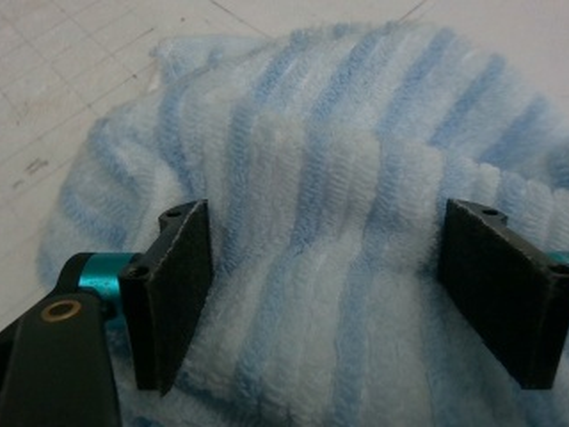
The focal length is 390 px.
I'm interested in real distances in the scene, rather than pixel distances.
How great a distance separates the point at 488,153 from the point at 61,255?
0.471 ft

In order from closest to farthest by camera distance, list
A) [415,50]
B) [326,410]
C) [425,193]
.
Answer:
1. [326,410]
2. [425,193]
3. [415,50]

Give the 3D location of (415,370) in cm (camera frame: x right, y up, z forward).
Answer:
(3.1, -3.8, 9.2)

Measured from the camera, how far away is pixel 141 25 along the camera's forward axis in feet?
0.610

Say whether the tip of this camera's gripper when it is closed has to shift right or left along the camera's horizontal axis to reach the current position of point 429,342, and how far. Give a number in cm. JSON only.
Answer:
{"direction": "right", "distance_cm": 2.7}

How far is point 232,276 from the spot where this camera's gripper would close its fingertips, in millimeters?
27

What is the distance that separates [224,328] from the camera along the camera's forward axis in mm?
94

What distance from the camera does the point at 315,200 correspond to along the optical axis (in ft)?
0.373

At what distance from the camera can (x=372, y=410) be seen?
0.088m

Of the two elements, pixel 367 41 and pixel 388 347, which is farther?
pixel 367 41

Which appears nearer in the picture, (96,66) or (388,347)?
(388,347)

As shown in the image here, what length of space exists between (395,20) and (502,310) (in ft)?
0.468

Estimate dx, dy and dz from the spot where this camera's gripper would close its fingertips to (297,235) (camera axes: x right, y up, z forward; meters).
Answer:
(-0.005, 0.000, 0.004)

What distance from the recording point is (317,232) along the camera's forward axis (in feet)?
0.383

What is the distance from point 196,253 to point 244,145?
0.040m

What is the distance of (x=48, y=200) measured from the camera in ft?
0.466

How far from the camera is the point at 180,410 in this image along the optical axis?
9.0cm

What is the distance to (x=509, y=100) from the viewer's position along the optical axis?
0.466 feet

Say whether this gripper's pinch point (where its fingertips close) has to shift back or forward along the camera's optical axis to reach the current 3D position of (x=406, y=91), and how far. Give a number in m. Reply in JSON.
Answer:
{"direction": "forward", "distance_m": 0.033}

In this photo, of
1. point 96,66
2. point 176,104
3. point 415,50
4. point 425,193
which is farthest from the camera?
point 96,66

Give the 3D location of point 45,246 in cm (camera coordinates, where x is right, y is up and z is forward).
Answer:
(-7.6, -1.1, 12.3)

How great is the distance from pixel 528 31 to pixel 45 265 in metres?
0.207

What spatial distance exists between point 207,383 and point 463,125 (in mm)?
121

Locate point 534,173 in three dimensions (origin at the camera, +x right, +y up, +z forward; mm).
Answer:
(80, 13, 123)

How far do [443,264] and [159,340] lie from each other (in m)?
0.077

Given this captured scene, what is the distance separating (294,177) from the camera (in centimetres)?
11.3

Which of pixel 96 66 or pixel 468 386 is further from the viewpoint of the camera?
pixel 96 66
